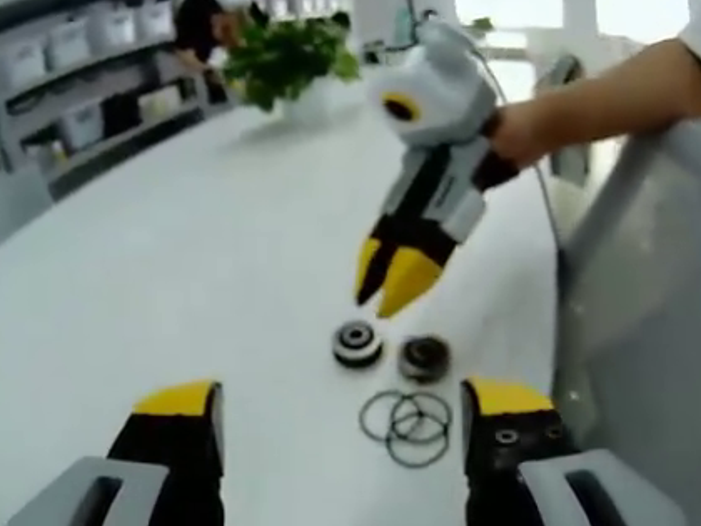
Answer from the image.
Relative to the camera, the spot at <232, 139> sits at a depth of 915 millimetres.
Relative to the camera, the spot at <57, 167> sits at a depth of 1501 millimetres.
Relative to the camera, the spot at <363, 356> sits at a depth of 275 millimetres.
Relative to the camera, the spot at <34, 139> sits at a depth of 1568 millimetres.
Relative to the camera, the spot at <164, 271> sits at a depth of 436 millimetres.
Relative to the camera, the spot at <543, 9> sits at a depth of 3082 millimetres.
